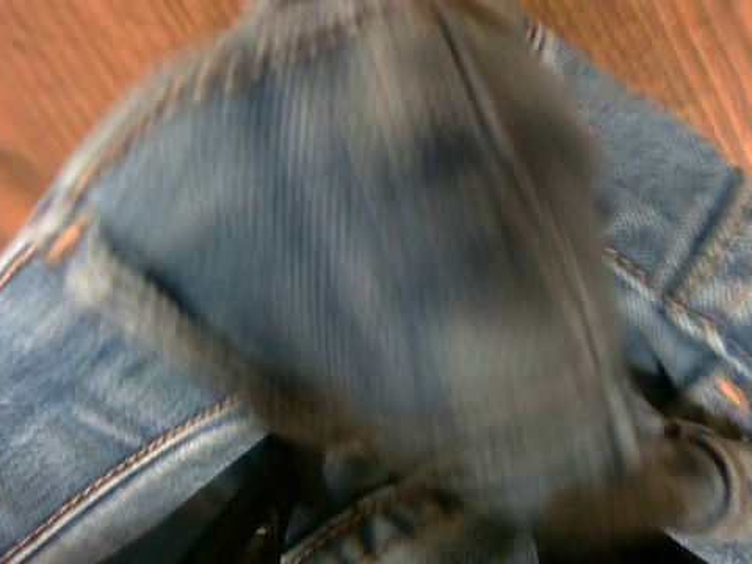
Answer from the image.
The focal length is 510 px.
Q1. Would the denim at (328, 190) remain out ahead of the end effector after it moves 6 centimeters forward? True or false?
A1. False.

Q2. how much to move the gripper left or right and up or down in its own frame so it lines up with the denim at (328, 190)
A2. Left by 1.6 centimeters, then up by 4.5 centimeters.

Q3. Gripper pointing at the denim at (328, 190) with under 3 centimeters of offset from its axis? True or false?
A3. False.

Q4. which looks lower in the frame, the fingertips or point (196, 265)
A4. The fingertips.

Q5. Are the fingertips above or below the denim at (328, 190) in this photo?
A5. Below.

